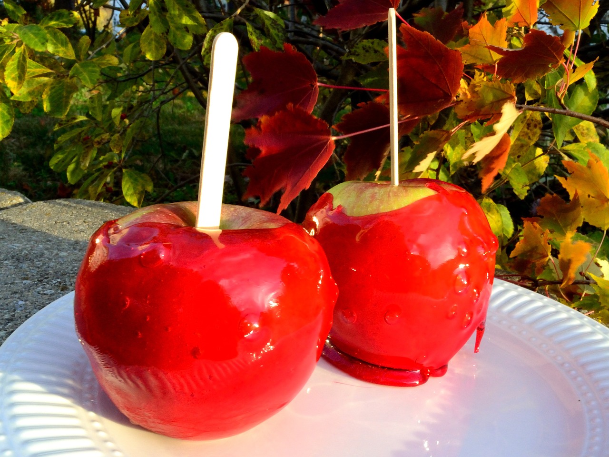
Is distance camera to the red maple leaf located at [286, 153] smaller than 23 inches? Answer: Yes.
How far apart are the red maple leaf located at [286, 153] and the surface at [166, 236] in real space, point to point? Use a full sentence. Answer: The Euclidean distance from the red maple leaf located at [286, 153] to the surface at [166, 236] measures 2.6 inches.
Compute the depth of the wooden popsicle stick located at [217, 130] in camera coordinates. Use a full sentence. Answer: The range from the camera to the wooden popsicle stick located at [217, 130] is 12.6 inches.
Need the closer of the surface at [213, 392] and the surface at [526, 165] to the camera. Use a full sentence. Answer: Comparing how far the surface at [213, 392] and the surface at [526, 165] are from the camera, the nearer is the surface at [213, 392].
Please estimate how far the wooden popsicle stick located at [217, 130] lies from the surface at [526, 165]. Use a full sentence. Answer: The straight-line distance between the wooden popsicle stick located at [217, 130] and the surface at [526, 165] is 9.3 inches.
